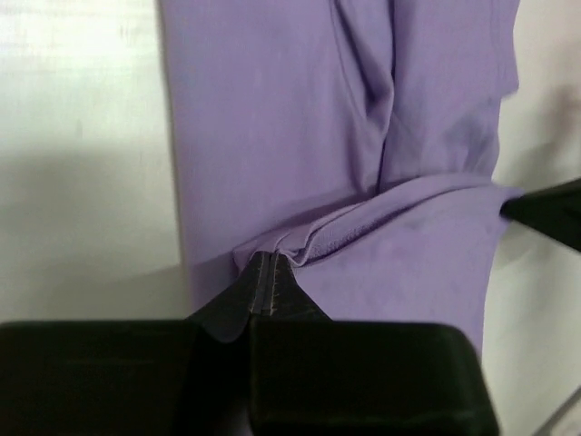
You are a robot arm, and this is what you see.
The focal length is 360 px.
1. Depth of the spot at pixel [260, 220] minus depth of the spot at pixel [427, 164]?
-38 millimetres
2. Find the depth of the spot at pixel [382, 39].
166 millimetres
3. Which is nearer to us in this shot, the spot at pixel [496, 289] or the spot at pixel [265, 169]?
The spot at pixel [265, 169]
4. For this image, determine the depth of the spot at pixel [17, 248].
114 millimetres
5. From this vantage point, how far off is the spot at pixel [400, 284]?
219 millimetres
